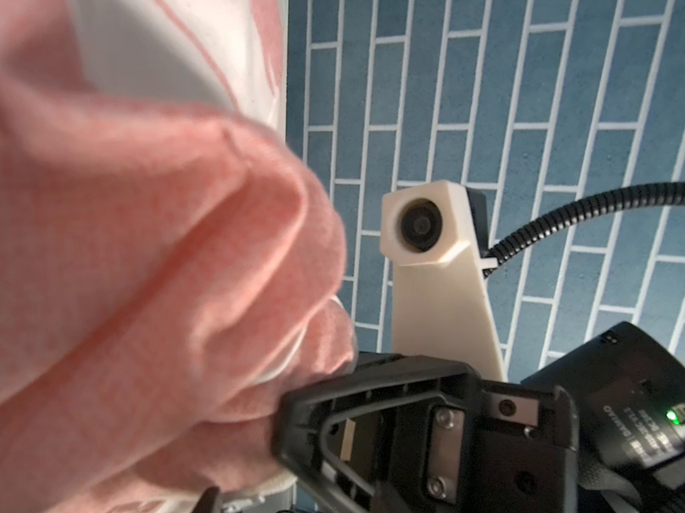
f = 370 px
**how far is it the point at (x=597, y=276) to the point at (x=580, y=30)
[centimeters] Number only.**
26.1

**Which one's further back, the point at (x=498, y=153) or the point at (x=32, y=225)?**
point at (x=498, y=153)

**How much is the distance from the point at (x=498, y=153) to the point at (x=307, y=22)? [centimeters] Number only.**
28.3

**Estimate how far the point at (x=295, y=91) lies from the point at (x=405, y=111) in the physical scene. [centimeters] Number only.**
14.7

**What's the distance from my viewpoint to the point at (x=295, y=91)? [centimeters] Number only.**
49.4

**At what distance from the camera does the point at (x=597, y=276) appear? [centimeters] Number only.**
48.0

